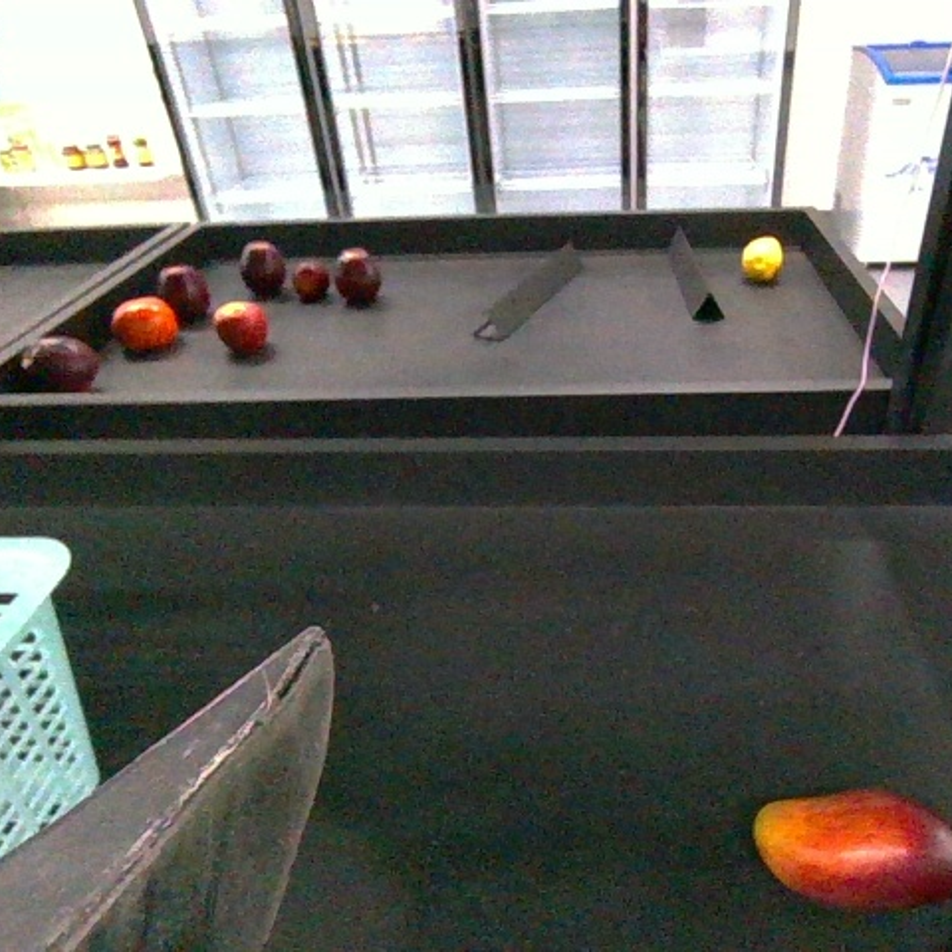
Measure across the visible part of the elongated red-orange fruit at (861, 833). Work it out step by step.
Physical span ≈ 6.9 cm
Opposite edges: (861, 790), (861, 911)
Apparent span = 911 - 790 = 121 px
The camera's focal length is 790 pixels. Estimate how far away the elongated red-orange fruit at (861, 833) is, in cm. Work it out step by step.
Depth = focal length × physical span / apparent span = 790 × 6.9 / 121 = 45.0 cm
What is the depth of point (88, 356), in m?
1.066
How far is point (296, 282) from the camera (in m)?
1.360
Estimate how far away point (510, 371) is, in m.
1.111
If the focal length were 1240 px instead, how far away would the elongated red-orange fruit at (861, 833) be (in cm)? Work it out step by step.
Depth = focal length × physical span / apparent span = 1240 × 6.9 / 121 = 70.7 cm
